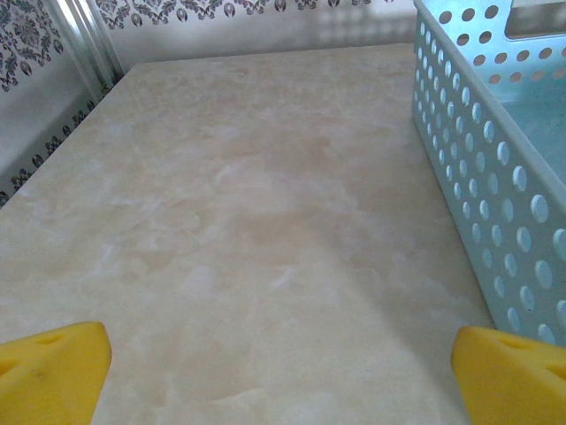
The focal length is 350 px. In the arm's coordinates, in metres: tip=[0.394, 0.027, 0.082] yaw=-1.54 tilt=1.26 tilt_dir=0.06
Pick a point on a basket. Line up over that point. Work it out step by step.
Basket: at (490, 93)
Spot straight below the gripper: (295, 419)
Gap right in the image ≈ 0.090 m
Gap up in the image ≈ 0.097 m
Image right, in the arm's axes = (cos(yaw), sin(yaw)) = (cos(-1.54), sin(-1.54)) = (0.031, -1.000)
Image up, in the arm's axes = (-sin(yaw), cos(yaw)) = (1.000, 0.031)
Move = gap right · image right + gap up · image up = 0.090 · (0.031, -1.000) + 0.097 · (1.000, 0.031) = (0.100, -0.087) m
Target = tip + move = (0.394, 0.027) + (0.100, -0.087) = (0.494, -0.060) m
Length of the move = √(0.100² + (-0.087)²) = 0.133 m
Already lined up (within 0.02 m)? 0.133 ≥ 0.02, so no
